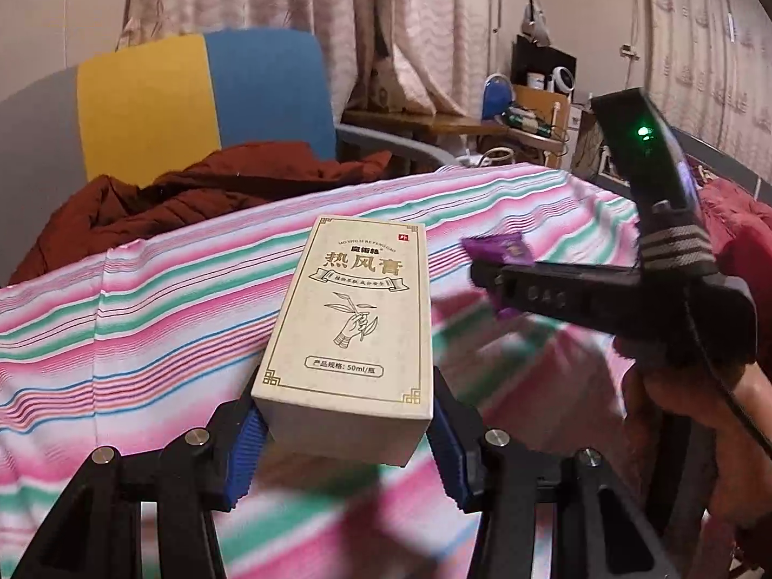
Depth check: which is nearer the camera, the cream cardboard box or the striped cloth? cream cardboard box
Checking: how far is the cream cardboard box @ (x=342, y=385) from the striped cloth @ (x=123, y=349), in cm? 18.4
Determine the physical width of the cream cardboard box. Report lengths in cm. 5.0
